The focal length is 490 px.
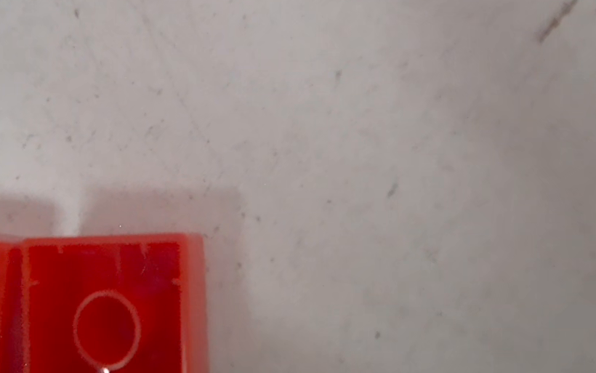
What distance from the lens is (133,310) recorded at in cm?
8.2

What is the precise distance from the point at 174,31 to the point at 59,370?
0.072 m

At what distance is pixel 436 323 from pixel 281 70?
0.186ft

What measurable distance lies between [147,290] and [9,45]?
71 mm

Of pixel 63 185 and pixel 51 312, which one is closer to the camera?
pixel 51 312

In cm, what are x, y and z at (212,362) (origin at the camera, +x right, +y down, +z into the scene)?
(-1.9, 3.5, 10.4)

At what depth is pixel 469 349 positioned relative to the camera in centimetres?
10.6

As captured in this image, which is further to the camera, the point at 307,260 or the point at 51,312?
the point at 307,260

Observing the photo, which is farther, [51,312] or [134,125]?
[134,125]

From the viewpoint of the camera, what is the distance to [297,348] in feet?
0.343

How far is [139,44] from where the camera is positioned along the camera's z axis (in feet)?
0.355

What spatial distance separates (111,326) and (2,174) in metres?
0.051

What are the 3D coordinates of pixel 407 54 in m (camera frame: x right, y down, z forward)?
(0.020, -0.025, 0.109)

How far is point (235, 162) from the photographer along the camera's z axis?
107 mm

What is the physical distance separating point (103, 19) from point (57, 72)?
16 mm

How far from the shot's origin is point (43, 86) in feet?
0.351

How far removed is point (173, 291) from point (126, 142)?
39 mm

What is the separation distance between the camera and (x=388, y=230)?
4.20 inches

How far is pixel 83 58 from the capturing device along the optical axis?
0.108 metres

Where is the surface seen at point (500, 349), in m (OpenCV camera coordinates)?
(0.035, 0.028, 0.106)

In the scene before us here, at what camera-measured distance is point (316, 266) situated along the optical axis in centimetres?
10.6
